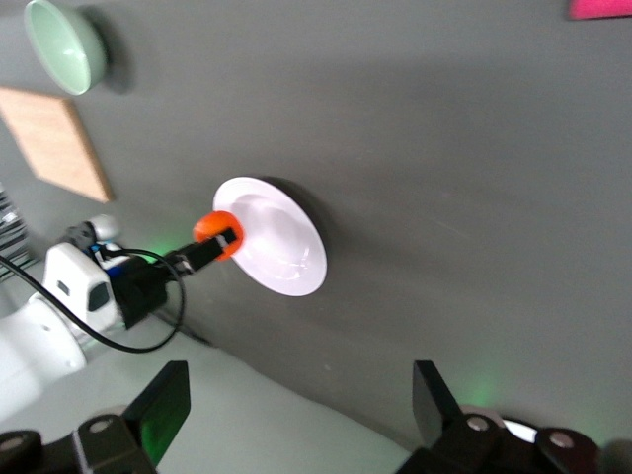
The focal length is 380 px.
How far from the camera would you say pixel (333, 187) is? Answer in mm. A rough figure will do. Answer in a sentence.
It's 513 mm away.
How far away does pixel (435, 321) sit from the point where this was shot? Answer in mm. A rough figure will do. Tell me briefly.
542 mm.
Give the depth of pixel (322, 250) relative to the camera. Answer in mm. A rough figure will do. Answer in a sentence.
I'd say 545 mm.
